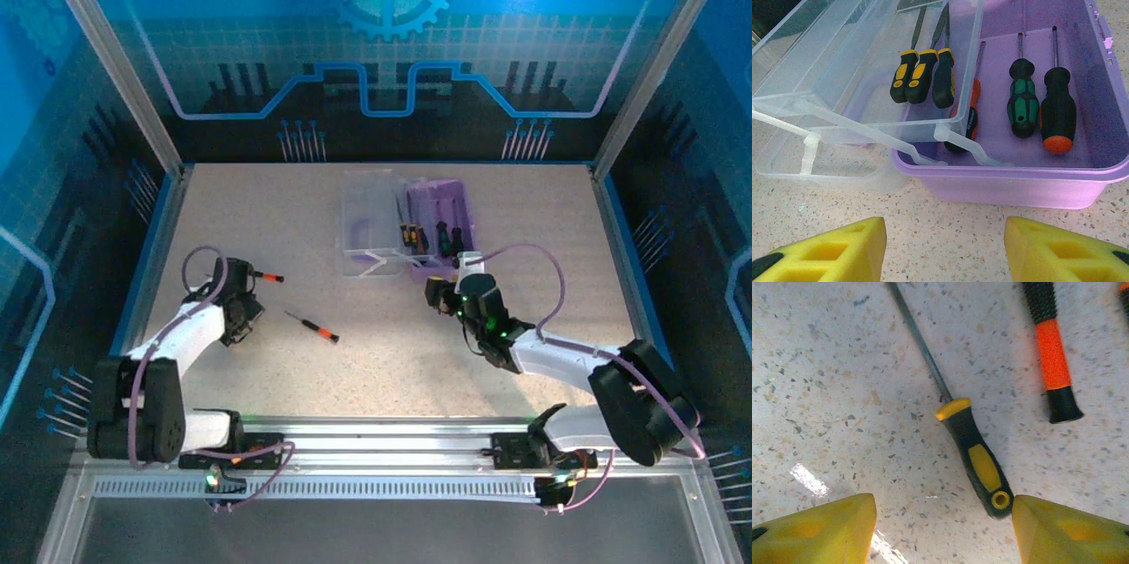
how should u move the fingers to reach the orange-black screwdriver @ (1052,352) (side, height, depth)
right: 0.050 m, up: 0.054 m and forward: 0.042 m
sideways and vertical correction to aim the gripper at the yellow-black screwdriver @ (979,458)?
right: 0.016 m and up: 0.010 m
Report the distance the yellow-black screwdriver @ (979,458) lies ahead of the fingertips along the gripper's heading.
0.019 m
